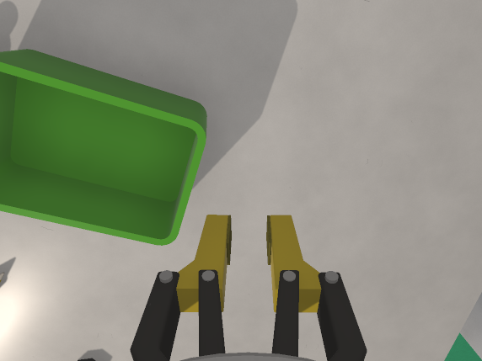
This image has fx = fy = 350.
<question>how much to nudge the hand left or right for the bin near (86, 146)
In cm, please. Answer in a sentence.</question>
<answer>The left/right gap between the gripper fingers and the bin near (86, 146) measures 12.8 centimetres to the left.</answer>
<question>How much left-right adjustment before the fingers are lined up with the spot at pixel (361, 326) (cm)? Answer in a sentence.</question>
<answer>The off-center distance of the spot at pixel (361, 326) from the gripper centerline is 12.4 centimetres to the right.</answer>
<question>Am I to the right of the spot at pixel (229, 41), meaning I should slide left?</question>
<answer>yes</answer>
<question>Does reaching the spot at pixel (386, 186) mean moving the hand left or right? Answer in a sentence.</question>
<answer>To center on the spot at pixel (386, 186), the arm must translate right.</answer>
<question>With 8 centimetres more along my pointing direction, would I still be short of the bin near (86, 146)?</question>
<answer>yes</answer>
